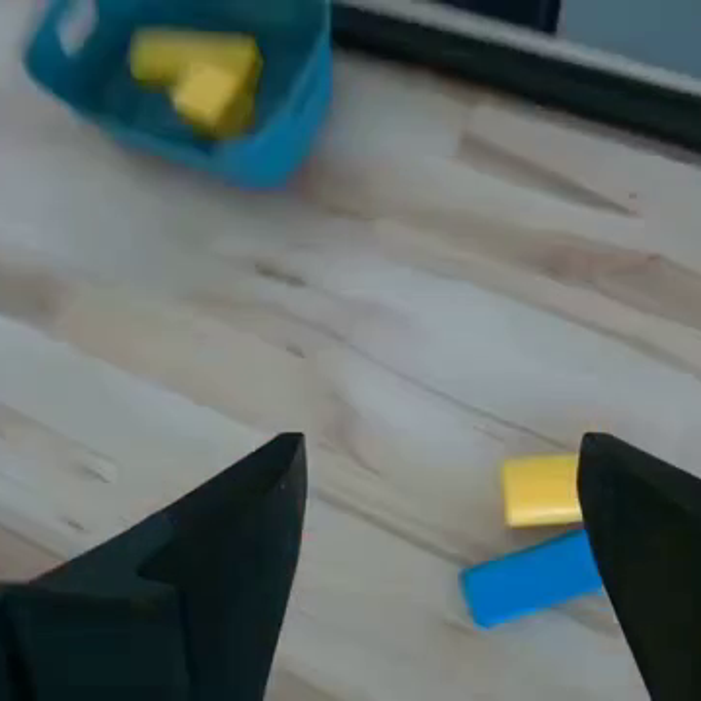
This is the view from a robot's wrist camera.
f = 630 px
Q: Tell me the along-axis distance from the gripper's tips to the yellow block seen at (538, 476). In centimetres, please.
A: Approx. 14.5 centimetres.
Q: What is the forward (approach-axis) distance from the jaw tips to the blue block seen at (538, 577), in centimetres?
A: 12.7 centimetres along the approach axis.
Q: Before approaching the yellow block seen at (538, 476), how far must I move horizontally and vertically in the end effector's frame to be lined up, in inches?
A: Move the gripper 2.2 inches right and 3.6 inches down.
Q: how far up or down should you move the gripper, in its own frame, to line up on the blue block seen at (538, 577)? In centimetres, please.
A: For the arm to point straight at the blue block seen at (538, 577), its up/down shift in the gripper frame is 13.2 centimetres down.
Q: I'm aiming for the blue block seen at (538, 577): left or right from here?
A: Right for the blue block seen at (538, 577).
